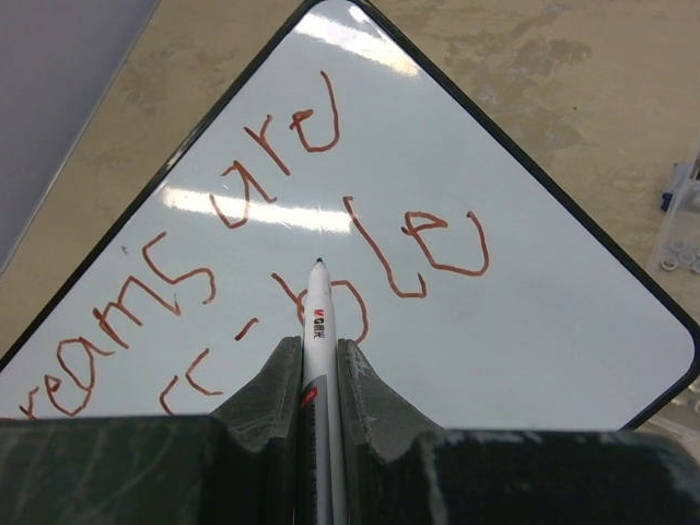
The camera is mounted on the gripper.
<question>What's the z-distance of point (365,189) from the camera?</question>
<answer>Maybe 26.5 cm.</answer>
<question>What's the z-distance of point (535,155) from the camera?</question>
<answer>Maybe 39.7 cm.</answer>
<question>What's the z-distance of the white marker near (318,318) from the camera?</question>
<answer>Maybe 14.3 cm.</answer>
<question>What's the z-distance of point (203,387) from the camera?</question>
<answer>Maybe 28.5 cm.</answer>
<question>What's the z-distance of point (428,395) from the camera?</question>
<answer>Maybe 27.6 cm.</answer>
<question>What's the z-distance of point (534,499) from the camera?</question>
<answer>Maybe 3.3 cm.</answer>
